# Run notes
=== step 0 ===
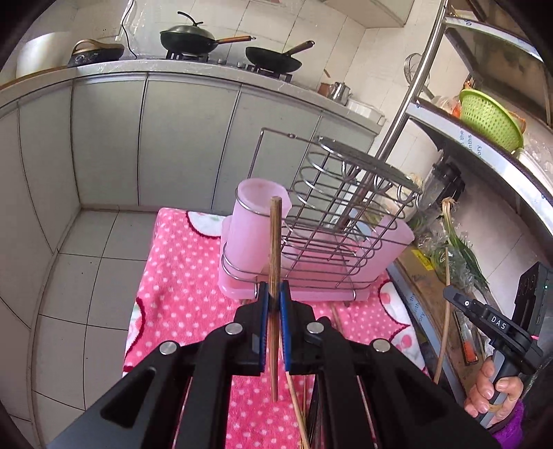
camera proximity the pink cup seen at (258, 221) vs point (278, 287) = point (278, 287)
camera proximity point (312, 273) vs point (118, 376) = point (312, 273)
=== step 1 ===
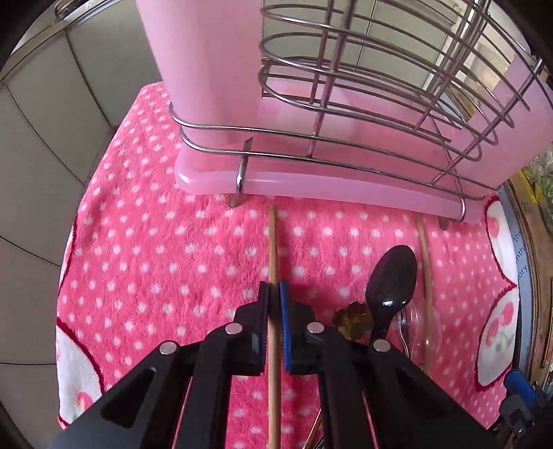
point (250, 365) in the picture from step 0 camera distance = 2.6 inches
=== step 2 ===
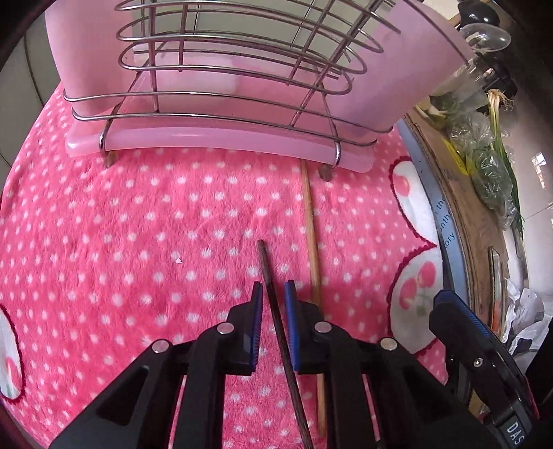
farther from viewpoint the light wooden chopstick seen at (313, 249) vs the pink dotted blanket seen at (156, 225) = the light wooden chopstick
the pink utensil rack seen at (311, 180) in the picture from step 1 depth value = 4.8 inches
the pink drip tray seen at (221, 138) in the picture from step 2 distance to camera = 5.0 inches
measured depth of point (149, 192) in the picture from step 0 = 35.9 inches
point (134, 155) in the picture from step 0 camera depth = 29.9 inches
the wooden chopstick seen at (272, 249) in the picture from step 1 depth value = 5.4 inches
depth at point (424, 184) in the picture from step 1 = 4.7 inches
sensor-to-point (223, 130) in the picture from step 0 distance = 32.4 inches
